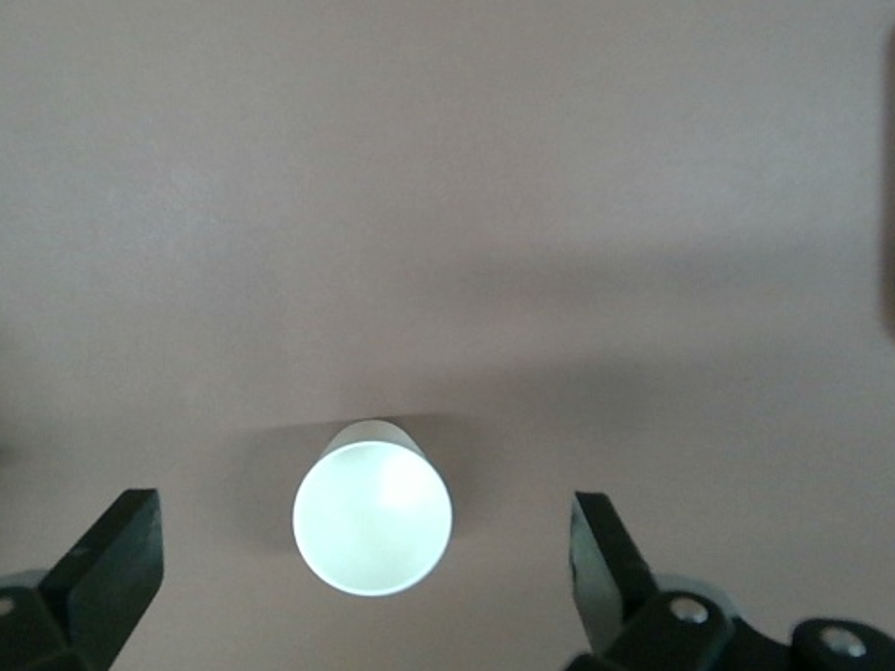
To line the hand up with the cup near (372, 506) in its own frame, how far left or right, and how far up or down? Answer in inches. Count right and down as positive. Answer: [-0.3, 2.7]
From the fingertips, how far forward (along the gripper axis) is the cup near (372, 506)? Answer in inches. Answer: 6.5
